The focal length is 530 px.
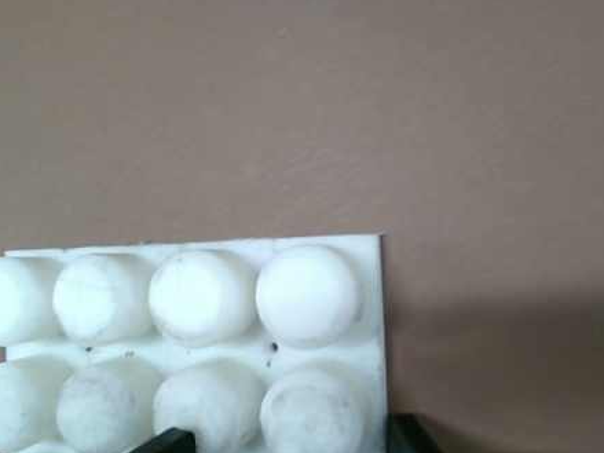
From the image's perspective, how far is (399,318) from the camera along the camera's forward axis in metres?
0.148

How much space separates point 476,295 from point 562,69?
0.211 feet

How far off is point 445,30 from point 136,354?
0.131 meters

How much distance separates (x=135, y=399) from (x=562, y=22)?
0.156 m

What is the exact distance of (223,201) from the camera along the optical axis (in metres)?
0.167

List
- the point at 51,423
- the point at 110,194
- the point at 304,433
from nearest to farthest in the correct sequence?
the point at 304,433
the point at 51,423
the point at 110,194

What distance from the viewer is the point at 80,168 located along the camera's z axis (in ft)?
0.607

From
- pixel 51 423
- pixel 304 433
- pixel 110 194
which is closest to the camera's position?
pixel 304 433

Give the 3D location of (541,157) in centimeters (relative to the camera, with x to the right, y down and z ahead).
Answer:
(6.4, -1.8, 13.9)

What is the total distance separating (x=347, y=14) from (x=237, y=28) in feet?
0.117

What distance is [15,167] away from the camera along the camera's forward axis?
0.194 meters

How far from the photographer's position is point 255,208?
16.4cm

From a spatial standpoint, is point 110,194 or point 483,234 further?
point 110,194

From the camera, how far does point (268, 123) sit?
0.164 meters

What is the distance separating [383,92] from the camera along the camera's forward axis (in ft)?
0.504

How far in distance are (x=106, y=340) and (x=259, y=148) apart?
2.83 inches

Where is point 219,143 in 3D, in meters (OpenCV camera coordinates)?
(-0.026, -0.026, 0.169)

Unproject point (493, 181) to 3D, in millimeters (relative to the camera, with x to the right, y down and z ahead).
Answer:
(52, -12, 142)

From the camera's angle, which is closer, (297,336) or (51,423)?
(297,336)

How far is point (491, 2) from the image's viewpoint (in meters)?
0.146

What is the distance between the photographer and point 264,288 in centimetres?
13.9

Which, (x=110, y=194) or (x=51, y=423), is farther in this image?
(x=110, y=194)
